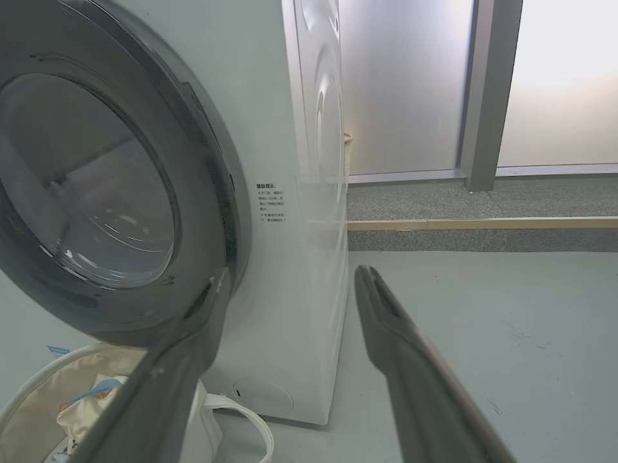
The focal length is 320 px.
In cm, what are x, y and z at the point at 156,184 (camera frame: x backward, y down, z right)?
(-41.3, -6.3, -20.4)

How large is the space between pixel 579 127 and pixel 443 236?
66.7 centimetres

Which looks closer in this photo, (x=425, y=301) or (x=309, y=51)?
(x=309, y=51)

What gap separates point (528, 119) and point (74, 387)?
1.540 m

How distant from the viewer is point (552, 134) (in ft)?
3.899

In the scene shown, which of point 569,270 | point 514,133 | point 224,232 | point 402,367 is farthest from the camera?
point 514,133

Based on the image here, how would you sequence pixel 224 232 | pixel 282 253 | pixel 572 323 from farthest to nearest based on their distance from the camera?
1. pixel 572 323
2. pixel 282 253
3. pixel 224 232

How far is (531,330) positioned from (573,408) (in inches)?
7.99

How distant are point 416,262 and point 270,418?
2.242ft

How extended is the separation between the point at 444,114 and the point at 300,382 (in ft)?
3.706

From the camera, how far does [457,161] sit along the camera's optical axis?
130.8 cm

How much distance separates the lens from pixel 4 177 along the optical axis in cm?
44.8

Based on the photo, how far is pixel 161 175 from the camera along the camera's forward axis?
35.8cm

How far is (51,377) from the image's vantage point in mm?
504

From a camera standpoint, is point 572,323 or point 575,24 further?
point 575,24

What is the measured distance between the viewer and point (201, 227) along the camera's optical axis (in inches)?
14.30

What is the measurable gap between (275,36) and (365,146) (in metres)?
1.088

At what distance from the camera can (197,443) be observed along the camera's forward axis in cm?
44.5

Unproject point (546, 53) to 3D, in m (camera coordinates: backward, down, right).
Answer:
(-1.073, -0.599, 0.800)

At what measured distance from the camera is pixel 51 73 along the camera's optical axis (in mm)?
337

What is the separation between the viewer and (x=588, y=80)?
3.576 ft

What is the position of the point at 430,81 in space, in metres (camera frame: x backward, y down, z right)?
(-1.186, -0.556, 0.448)
